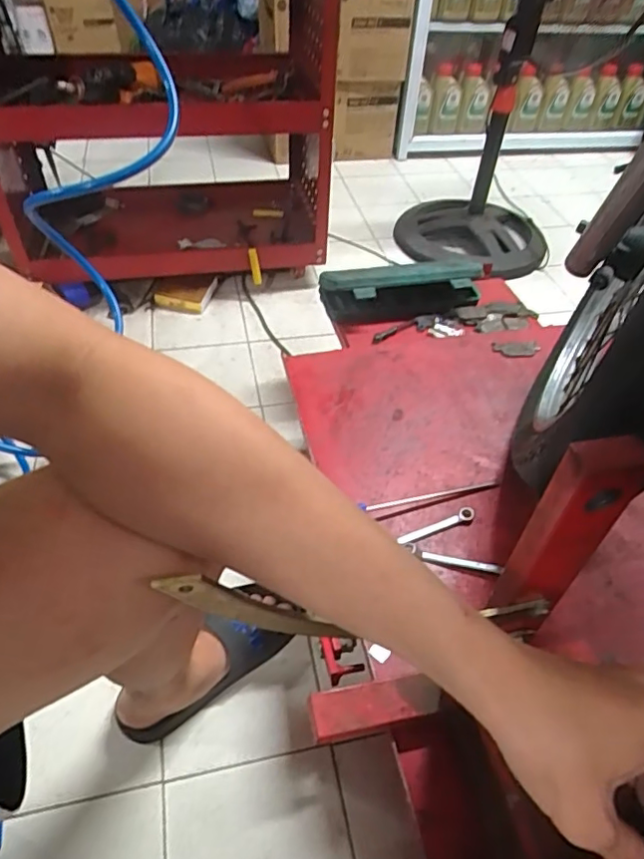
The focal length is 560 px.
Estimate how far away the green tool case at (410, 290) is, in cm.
97.8
